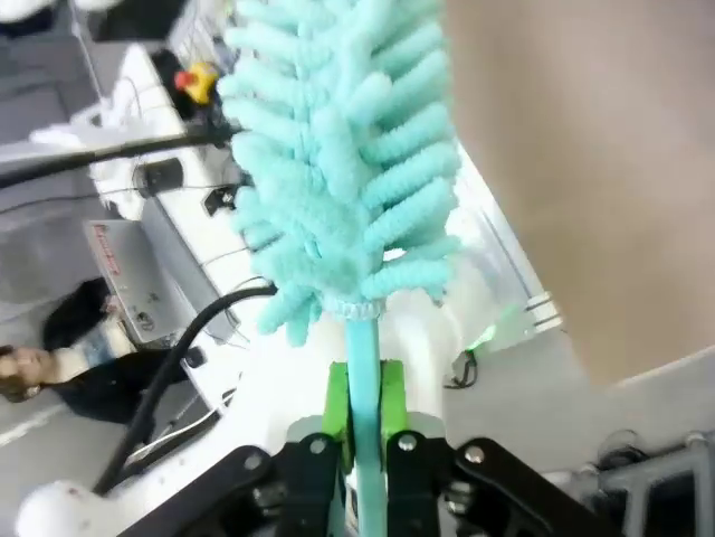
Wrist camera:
range to the surface at 18,154 (cm)	58
the surface at 287,312 z-depth (cm)	12
camera proximity the surface at 583,455 vs the surface at 165,208	surface at 165,208
